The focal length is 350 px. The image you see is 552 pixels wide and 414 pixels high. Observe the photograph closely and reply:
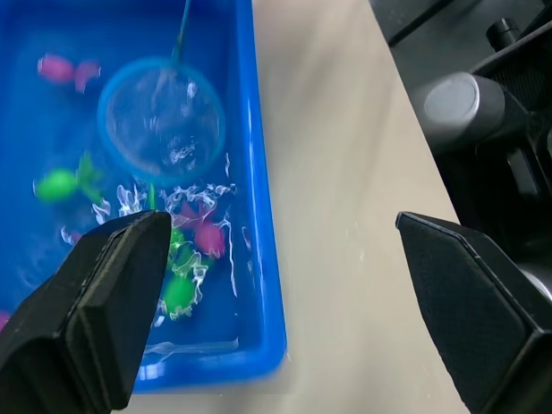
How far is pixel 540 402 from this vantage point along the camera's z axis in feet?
0.199

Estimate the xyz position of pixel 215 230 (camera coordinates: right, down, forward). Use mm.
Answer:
(-36, 14, 207)

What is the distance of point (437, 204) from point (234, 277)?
19.3 cm

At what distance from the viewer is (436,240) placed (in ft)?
0.262

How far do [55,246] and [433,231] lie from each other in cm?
20.0

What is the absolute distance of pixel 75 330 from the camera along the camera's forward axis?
54 mm

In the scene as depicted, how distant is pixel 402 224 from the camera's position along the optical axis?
9.7 cm

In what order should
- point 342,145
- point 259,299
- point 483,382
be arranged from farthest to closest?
point 342,145 > point 259,299 > point 483,382

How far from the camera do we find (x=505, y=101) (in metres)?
0.378

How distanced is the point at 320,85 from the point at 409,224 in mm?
266

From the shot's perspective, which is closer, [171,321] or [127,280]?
[127,280]

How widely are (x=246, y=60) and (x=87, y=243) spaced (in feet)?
0.522

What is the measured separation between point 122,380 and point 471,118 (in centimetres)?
37.0

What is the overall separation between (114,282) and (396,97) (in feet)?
1.136

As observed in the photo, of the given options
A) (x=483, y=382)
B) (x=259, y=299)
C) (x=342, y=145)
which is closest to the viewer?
(x=483, y=382)

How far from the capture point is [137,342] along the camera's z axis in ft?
0.237

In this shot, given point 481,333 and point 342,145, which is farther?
point 342,145

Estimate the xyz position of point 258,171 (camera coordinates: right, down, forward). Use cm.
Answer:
(-0.9, -1.8, 18.1)

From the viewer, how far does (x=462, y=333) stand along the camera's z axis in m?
0.070

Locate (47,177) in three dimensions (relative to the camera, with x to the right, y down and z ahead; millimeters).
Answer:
(-134, -17, 205)

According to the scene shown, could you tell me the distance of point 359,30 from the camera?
36.9cm

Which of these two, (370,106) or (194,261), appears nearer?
(194,261)

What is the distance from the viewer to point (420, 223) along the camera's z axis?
0.087 metres
